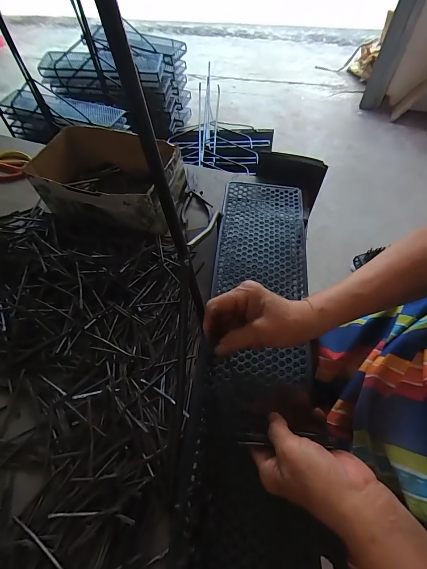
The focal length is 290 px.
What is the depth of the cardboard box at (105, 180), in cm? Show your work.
Endpoints: (26, 164), (182, 195)
True size ≈ 34.4 cm
Apparent size = sqrt((182 - 26)^2 + (195 - 164)^2) = 159 px
Distance = focal length * true size / apparent size = 290 * 34.4 / 159 = 62.7 cm
